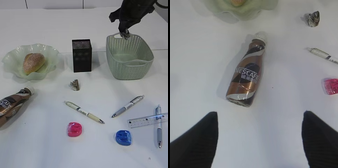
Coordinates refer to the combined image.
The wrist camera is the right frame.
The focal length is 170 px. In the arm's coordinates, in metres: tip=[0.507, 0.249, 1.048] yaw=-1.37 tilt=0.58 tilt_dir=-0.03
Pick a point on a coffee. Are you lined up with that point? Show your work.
Coffee: pixel (247, 77)
Where the gripper would land: (240, 115)
Offset right in the picture ~ 0.008 m
Offset up in the picture ~ 0.075 m
Picture right, in the arm's axes = (cos(yaw), sin(yaw)) = (cos(-1.37), sin(-1.37)) = (0.199, -0.980)
Picture up, in the arm's axes = (-sin(yaw), cos(yaw)) = (0.980, 0.199)
Move = offset right * picture right + offset up * picture up = 0.008 * (0.199, -0.980) + 0.075 * (0.980, 0.199) = (0.075, 0.007) m
Goal = tip + move = (0.507, 0.249) + (0.075, 0.007) = (0.582, 0.256) m
Distance to move = sqrt(0.075**2 + 0.007**2) = 0.075 m
Lined up (within 0.02 m)? 0.075 >= 0.02, so no
